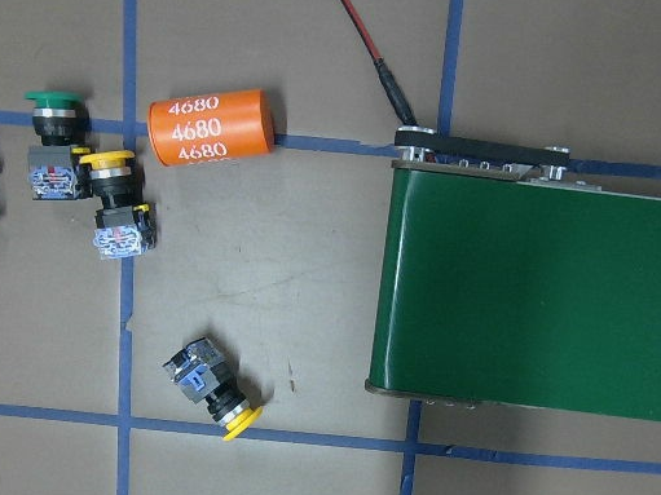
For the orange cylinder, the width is 44 mm.
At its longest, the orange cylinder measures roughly 85 mm.
